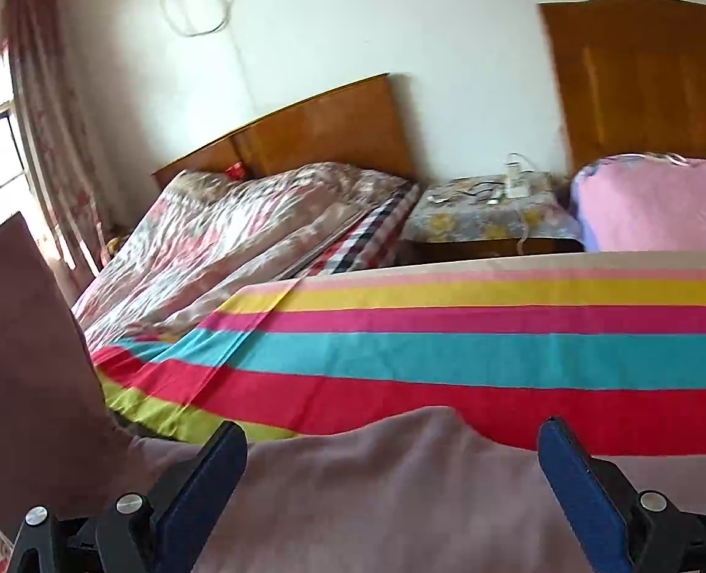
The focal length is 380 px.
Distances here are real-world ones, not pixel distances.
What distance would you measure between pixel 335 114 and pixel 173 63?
103.1 centimetres

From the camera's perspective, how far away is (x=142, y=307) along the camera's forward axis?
1.19m

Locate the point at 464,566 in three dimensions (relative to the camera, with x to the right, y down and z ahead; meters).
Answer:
(0.057, 0.152, 0.158)

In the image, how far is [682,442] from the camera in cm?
16.1

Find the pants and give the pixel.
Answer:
[7,377]

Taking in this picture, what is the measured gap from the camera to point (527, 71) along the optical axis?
1117mm

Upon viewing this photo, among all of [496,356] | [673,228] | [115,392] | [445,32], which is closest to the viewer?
[496,356]

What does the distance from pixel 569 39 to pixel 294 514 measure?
1406 millimetres

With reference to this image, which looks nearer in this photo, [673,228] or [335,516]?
[335,516]

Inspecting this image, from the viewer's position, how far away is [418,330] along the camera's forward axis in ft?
1.20

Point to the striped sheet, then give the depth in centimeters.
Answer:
[516,346], 29.9 centimeters

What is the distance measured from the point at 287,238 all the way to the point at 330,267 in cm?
22.6

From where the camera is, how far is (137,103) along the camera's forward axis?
1.81 metres

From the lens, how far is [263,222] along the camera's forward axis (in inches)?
53.23

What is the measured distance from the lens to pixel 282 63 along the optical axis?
56.93 inches

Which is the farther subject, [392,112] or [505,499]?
[392,112]

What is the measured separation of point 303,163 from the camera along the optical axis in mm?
1630

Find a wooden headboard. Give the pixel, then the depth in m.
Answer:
(669, 83), 0.775 m

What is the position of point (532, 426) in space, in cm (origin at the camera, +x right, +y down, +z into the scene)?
(12.3, 9.6, 22.7)

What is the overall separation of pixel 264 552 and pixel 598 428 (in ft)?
0.80

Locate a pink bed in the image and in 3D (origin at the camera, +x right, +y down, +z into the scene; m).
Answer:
[700,217], at (0.719, -0.172, 0.539)

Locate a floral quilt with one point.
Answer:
(246, 223)

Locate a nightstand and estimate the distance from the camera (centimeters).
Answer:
(485, 211), 109.4 centimeters
